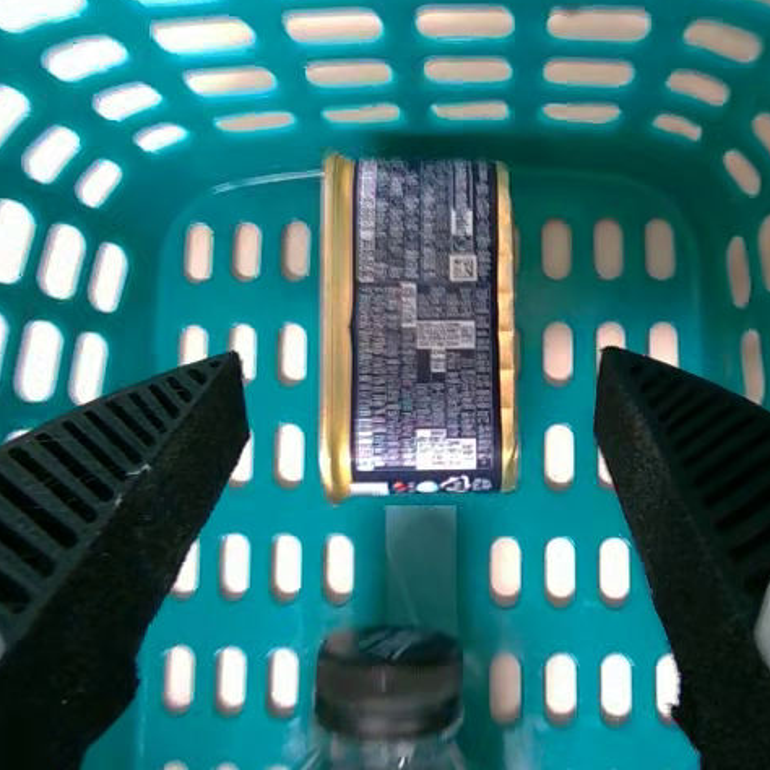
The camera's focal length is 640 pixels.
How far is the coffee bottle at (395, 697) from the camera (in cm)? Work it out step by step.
Actual span: about 3.9 cm
Endpoints: (314, 697), (462, 697)
Span in pixels = 462 - 314 = 148 px
Distance from the camera = focal length * actual span / span in pixels = 640 * 3.9 / 148 = 16.9 cm
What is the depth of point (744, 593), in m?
0.07
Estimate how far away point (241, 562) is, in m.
0.22
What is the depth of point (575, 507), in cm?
21.4
